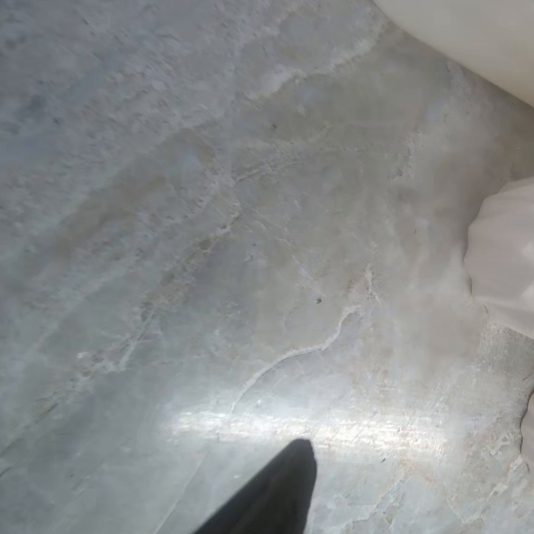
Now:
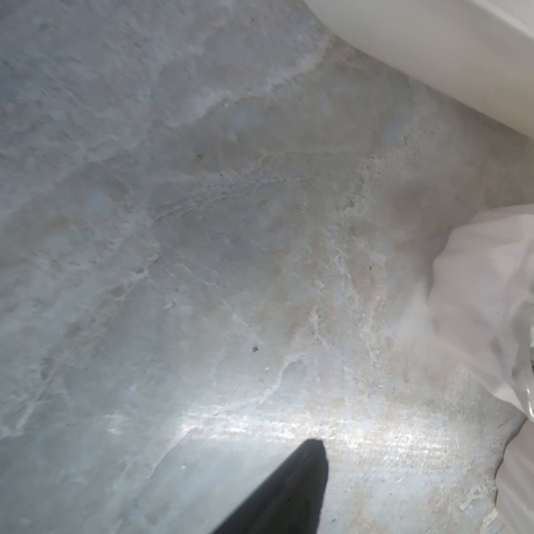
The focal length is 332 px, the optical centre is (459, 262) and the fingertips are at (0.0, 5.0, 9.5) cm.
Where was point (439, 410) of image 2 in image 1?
[472, 362]
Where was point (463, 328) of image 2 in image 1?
[503, 277]
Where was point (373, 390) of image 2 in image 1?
[417, 341]
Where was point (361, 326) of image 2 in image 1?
[407, 283]
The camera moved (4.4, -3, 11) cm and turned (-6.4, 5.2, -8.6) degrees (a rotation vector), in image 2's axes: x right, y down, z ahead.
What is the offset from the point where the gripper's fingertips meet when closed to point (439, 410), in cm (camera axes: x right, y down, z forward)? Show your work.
Match in image 1: (472, 362)
Lens distortion: small
With the camera's turn undone = (472, 362) rotated by (6.4, -5.2, 8.6) degrees = (430, 322)
Parallax in y = 322 − 410 = -88 px
Pixels from centre = 322 − 262 = 60 px
Depth = (focal length × move down − pixels from centre × move ahead) ÷ parallax = (332 × (-3) − 60 × 11) ÷ (-88) = (-996 − 660) ÷ (-88) = -1656 ÷ (-88) = 18.8 cm
Right of the camera ≈ -1.2 cm
Down from the camera ≈ 7.9 cm
Offset = (right, down, depth) − fingertips = (-1.2, 7.9, 18.8) − (0.0, 5.0, 9.5) = (-1.2, 2.9, 9.3) cm
Would closing now pinch that exact spot? no
